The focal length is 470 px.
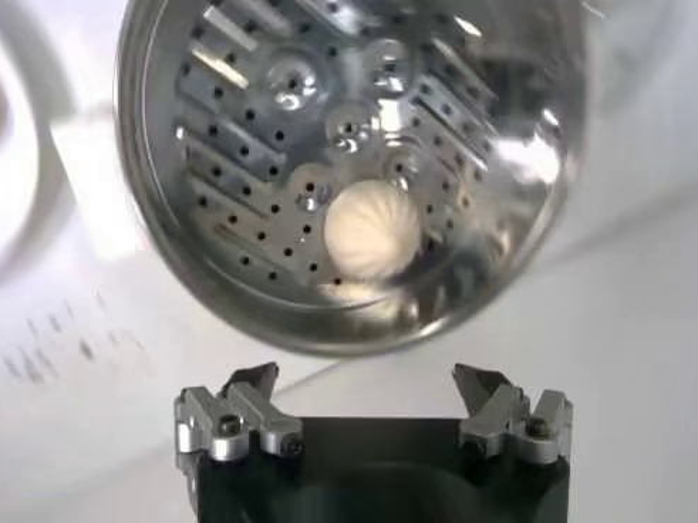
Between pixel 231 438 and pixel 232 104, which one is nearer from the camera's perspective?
pixel 231 438

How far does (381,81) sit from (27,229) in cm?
34.2

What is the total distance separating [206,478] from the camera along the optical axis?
0.134 metres

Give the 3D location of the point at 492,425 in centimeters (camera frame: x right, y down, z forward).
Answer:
(4.7, 5.4, 15.3)

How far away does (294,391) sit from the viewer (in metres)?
0.569

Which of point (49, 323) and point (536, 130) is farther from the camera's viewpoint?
point (49, 323)

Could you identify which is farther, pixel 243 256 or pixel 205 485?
pixel 243 256

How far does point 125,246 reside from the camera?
45.6 cm

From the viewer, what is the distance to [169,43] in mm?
303

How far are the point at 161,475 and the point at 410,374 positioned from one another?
0.320m

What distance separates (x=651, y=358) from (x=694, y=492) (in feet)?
0.360

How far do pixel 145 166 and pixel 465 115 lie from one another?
254mm

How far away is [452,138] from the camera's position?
393mm

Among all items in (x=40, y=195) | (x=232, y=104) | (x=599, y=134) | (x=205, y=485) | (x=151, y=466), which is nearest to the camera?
(x=205, y=485)

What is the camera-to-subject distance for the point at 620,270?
1.681ft

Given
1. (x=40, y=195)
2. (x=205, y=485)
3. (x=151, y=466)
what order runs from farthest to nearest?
1. (x=151, y=466)
2. (x=40, y=195)
3. (x=205, y=485)

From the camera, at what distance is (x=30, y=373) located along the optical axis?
454 millimetres

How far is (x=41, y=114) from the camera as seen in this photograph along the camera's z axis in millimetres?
403

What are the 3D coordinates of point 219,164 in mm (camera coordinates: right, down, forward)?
(-94, -71, 339)

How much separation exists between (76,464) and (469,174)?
19.85 inches

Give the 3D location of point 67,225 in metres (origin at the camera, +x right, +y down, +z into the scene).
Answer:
(-0.263, -0.034, 0.431)

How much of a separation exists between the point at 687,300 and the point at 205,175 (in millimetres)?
453

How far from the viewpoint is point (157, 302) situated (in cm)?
48.2
